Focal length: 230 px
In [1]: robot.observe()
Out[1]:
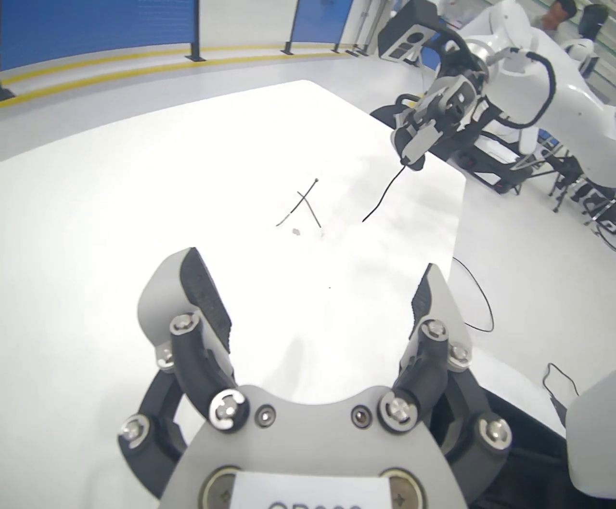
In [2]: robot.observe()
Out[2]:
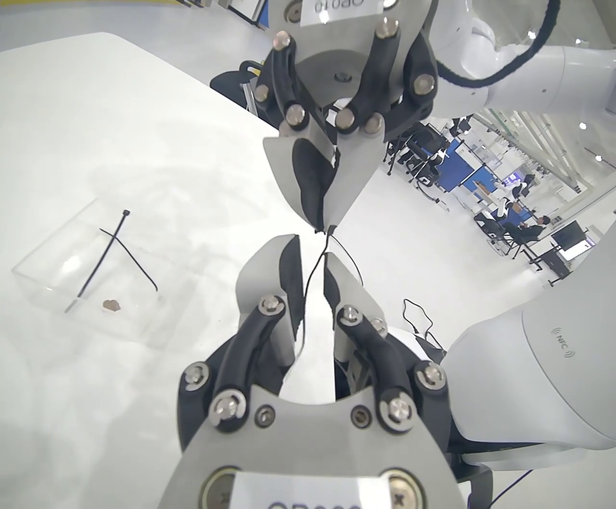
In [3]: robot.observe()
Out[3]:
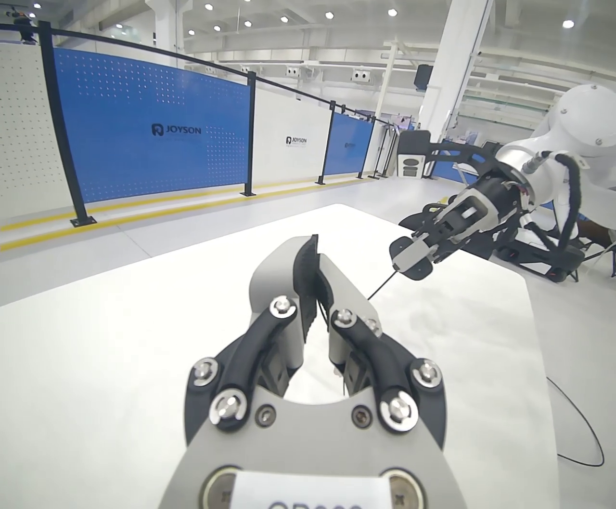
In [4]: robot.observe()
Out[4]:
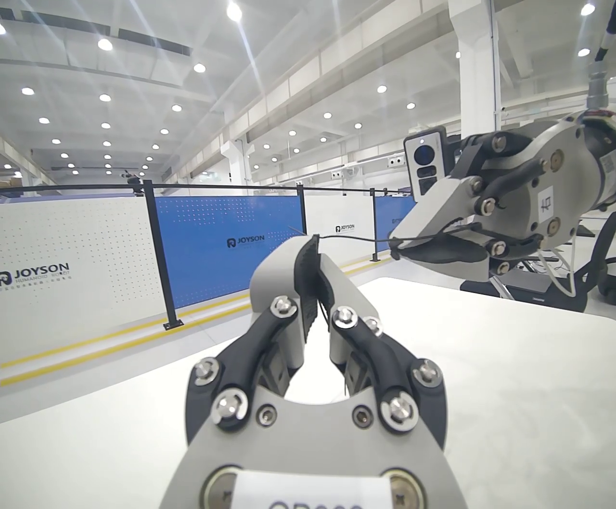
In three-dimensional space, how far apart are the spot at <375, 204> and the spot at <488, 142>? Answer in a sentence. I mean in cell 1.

distance from the spot at <375, 204> to the spot at <488, 142> is roughly 225.4 cm

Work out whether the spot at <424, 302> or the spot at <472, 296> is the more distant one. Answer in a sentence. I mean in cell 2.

Of the spot at <424, 302> and the spot at <472, 296>, the one farther from the camera is the spot at <472, 296>.

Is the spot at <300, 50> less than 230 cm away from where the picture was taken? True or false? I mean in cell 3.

false

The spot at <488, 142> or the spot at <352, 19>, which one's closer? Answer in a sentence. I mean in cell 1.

Comparing how far the spot at <352, 19> and the spot at <488, 142> are from the camera, the nearer is the spot at <488, 142>.

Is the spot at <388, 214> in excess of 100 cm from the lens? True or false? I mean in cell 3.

true

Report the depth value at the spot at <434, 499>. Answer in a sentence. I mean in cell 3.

The image puts the spot at <434, 499> at a depth of 4.2 cm.

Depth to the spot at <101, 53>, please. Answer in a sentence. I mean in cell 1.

The distance between the lens and the spot at <101, 53> is 150.1 cm.

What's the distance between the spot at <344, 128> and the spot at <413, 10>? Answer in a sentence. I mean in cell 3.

The vector from the spot at <344, 128> to the spot at <413, 10> has a length of 272.8 cm.

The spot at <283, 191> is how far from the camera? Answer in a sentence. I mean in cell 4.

The spot at <283, 191> has a depth from the camera of 279.9 cm.

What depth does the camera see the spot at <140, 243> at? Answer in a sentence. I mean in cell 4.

From the look of it, the spot at <140, 243> is 181.3 cm from the camera.

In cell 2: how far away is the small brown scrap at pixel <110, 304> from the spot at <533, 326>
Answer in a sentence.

The actual distance between the spot at <533, 326> and the small brown scrap at pixel <110, 304> is close to 51.2 cm.

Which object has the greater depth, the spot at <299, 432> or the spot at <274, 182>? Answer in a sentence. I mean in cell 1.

Between the spot at <299, 432> and the spot at <274, 182>, the one lying at greater depth is the spot at <274, 182>.

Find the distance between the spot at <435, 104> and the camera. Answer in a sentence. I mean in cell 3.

Along the camera's viewing axis, the spot at <435, 104> is 338.3 cm out.

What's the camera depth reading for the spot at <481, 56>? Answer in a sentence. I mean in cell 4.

Relative to the camera, the spot at <481, 56> sits at a depth of 307.9 cm.

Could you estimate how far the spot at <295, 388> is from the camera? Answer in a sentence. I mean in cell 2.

The spot at <295, 388> has a depth from the camera of 24.0 cm.

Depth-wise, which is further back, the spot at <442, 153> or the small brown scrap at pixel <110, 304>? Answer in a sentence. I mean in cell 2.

Given the spot at <442, 153> and the small brown scrap at pixel <110, 304>, the farther one from the lens is the spot at <442, 153>.

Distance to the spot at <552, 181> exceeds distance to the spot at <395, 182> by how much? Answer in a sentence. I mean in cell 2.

Compared with the spot at <395, 182>, the spot at <552, 181> is farther from the lens by 51.6 cm.

